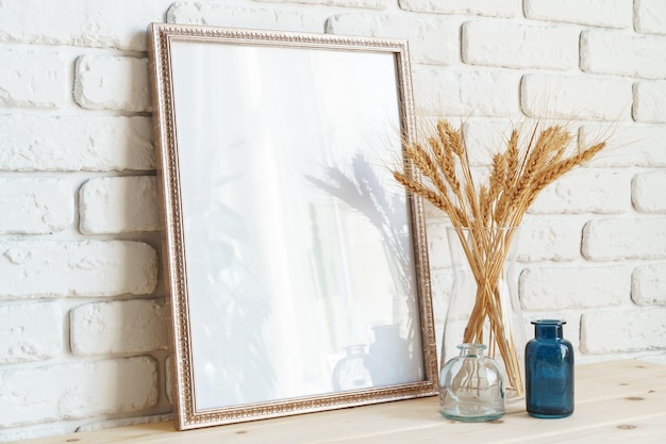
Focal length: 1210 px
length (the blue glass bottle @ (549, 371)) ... 0.11 metres
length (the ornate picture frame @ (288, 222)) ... 0.44 metres
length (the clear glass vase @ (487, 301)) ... 0.20 metres
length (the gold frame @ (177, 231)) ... 0.43 metres
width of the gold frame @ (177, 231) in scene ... 0.29 metres
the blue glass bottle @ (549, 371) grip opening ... 0.05 metres
